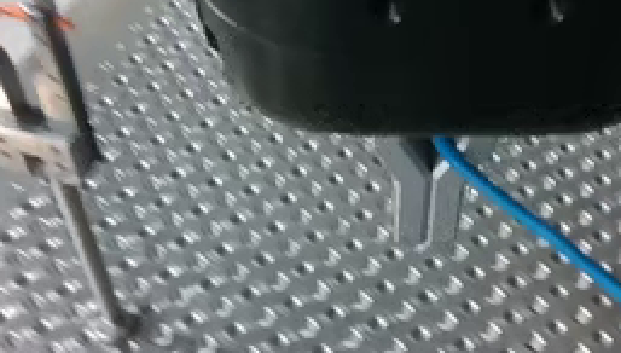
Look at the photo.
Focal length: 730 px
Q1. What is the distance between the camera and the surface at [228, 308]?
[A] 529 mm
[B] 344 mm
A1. [B] 344 mm

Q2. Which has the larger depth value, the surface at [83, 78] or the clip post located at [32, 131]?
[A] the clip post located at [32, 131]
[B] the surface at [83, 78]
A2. [B] the surface at [83, 78]

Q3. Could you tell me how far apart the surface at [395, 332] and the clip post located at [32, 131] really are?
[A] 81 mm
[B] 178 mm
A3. [B] 178 mm

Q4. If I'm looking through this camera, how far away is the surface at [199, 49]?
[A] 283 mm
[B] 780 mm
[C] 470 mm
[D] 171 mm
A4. [C] 470 mm

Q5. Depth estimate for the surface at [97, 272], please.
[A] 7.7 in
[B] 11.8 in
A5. [B] 11.8 in

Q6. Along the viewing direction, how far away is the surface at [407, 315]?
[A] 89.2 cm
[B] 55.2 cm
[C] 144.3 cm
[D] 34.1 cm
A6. [D] 34.1 cm

